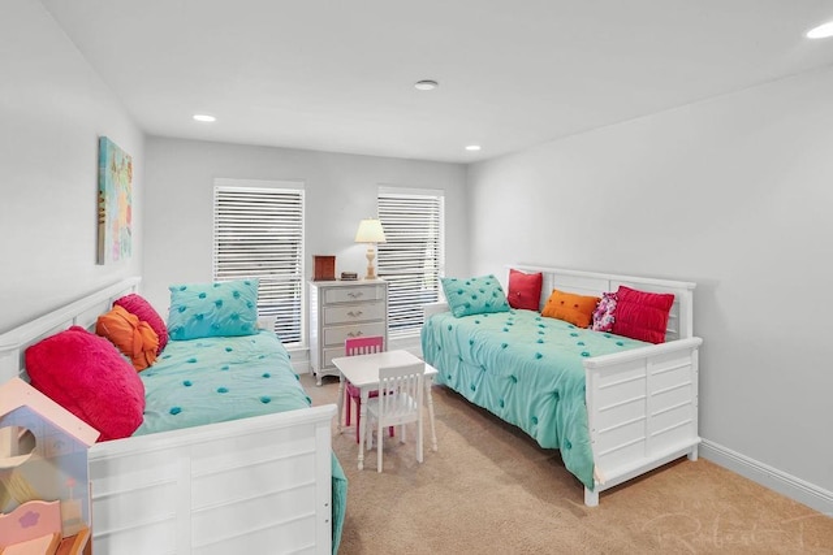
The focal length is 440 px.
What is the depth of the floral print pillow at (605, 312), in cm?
350.0
